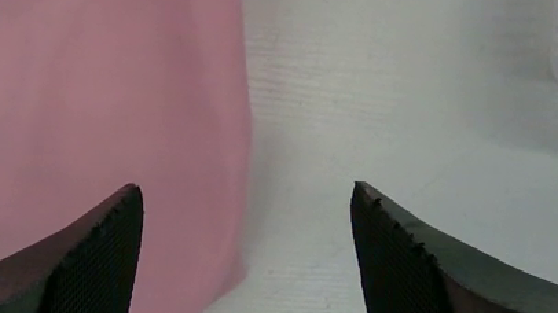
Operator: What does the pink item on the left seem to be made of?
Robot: It seems to be made of soft fabric.
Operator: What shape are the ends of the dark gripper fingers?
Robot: Tapered to a point.
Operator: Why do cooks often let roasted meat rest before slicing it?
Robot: Resting helps the meat keep more of its juices when it is cut.
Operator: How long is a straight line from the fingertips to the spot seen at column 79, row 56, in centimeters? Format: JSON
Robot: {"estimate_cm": 17.6}
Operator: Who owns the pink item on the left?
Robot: The photo can't show that.
